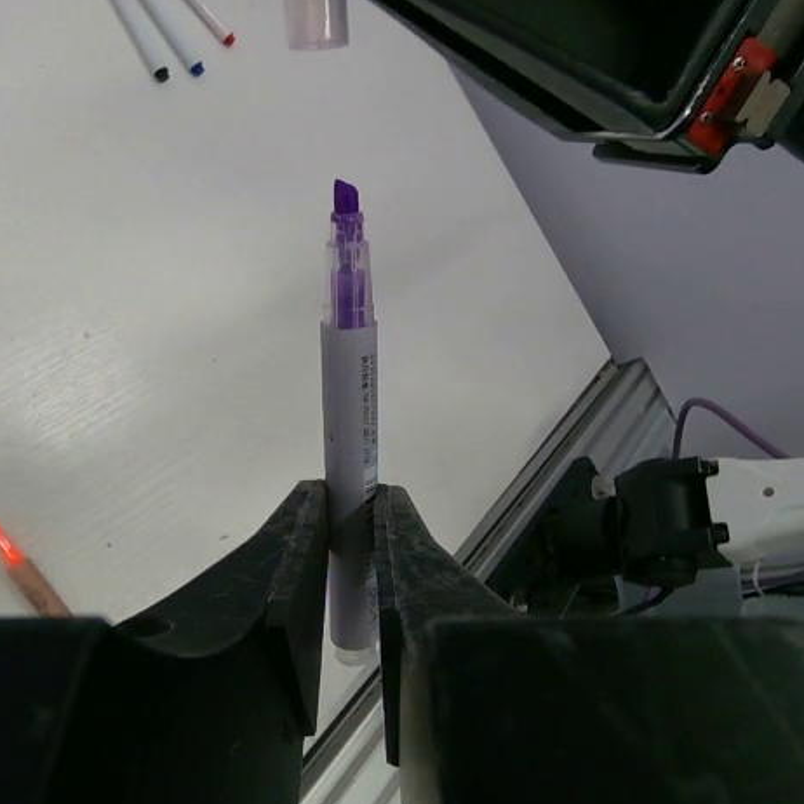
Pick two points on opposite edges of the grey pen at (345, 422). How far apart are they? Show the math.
Actual size ≈ 1.1 cm
Edge pixels: (324, 422), (376, 422)
Size in pixels = 376 − 324 = 52 px
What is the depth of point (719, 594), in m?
0.753
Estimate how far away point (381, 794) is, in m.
0.410
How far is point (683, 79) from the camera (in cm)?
12.5
